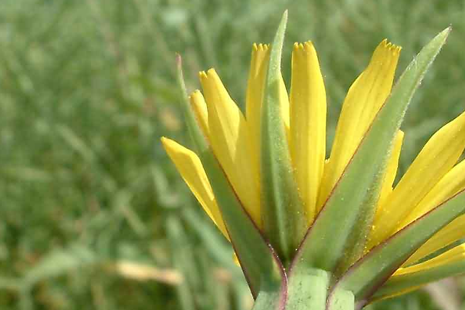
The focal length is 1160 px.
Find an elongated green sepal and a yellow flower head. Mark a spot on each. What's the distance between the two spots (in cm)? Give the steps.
Elongated green sepal: pixel (279, 162), depth ~ 12.9 cm
Yellow flower head: pixel (341, 178), depth ~ 12.8 cm
Offset across the image ~ 0.7 cm
Depth offset = 12.9 - 12.8 = 0.1 cm
Straight-line distance = sqrt(offset across the image**2 + depth offset**2) = sqrt(0.7**2 + 0.1**2) = 0.7 cm
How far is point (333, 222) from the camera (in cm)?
12.9
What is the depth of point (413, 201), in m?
0.13
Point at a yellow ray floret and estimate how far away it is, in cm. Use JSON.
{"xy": [307, 124], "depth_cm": 13.0}
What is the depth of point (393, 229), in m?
0.13
